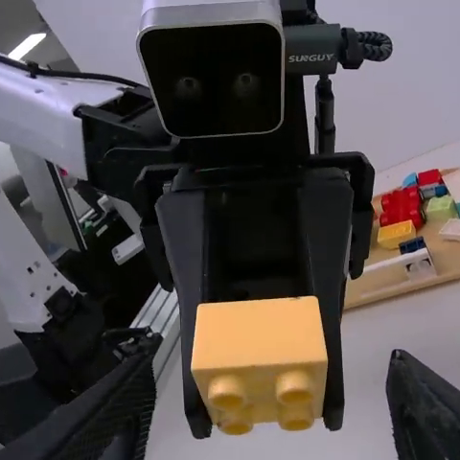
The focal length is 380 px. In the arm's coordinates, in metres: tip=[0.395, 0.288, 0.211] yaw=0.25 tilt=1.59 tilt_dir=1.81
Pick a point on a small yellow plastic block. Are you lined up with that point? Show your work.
Small yellow plastic block: at (260, 352)
Going straight down, the gripper lands at: (269, 372)
Offset right in the image ≈ 0.004 m
Offset up in the image ≈ -0.005 m (as if seen from straight overhead; perspective puts the point's pixel above the landing spot)
Image right, in the arm's axes = (cos(yaw), sin(yaw)) = (cos(0.25), sin(0.25)) = (0.969, 0.247)
Image up, in the arm's axes = (-sin(yaw), cos(yaw)) = (-0.247, 0.969)
Move = offset right * image right + offset up * image up = 0.004 * (0.969, 0.247) + (-0.005) * (-0.247, 0.969) = (0.005, -0.004) m
Target = tip + move = (0.395, 0.288) + (0.005, -0.004) = (0.400, 0.284) m
Distance to move = sqrt(0.005^2 + (-0.004)^2) = 0.006 m
Lined up (within 0.02 m)? 0.006 < 0.02, so yes
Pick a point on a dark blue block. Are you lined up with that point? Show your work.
Dark blue block: at (409, 246)
Going straight down, the gripper lands at: (269, 372)
Offset right in the image ≈ 0.092 m
Offset up in the image ≈ 0.347 m
Image right, in the arm's axes = (cos(yaw), sin(yaw)) = (cos(0.25), sin(0.25)) = (0.969, 0.247)
Image up, in the arm's axes = (-sin(yaw), cos(yaw)) = (-0.247, 0.969)
Move = offset right * image right + offset up * image up = 0.092 * (0.969, 0.247) + 0.347 * (-0.247, 0.969) = (0.003, 0.359) m
Target = tip + move = (0.395, 0.288) + (0.003, 0.359) = (0.398, 0.647) m
Distance to move = sqrt(0.003^2 + 0.359^2) = 0.359 m
Lined up (within 0.02 m)? 0.359 >= 0.02, so no
